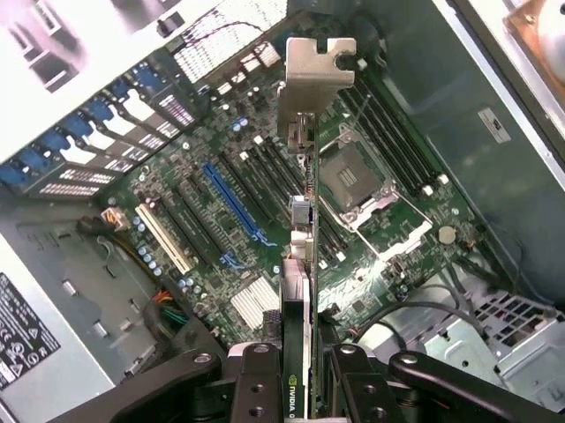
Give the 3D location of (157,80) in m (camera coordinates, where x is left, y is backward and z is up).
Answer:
(0.093, -0.260, 0.102)

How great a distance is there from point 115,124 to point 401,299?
315 millimetres

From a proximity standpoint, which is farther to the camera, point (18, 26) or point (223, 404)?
point (18, 26)

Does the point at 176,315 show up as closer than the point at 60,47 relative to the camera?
Yes

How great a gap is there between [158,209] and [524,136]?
1.090 ft

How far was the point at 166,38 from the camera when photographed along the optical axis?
22.3 cm

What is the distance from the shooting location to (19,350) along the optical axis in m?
0.231

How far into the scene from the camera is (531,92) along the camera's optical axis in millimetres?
227

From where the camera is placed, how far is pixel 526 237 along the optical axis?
1.055ft

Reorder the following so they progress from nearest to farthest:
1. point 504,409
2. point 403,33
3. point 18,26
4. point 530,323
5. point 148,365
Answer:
1. point 504,409
2. point 148,365
3. point 403,33
4. point 530,323
5. point 18,26

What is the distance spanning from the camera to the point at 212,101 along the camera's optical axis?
36.8 cm

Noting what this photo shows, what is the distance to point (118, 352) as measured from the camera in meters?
0.258

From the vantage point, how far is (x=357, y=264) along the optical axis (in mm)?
378

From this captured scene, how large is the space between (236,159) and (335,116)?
11.6 centimetres

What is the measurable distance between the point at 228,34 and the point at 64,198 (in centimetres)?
21.2

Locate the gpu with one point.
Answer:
(300,263)

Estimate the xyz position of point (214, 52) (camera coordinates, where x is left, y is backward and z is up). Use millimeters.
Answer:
(60, -308, 146)

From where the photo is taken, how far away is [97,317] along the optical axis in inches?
10.33
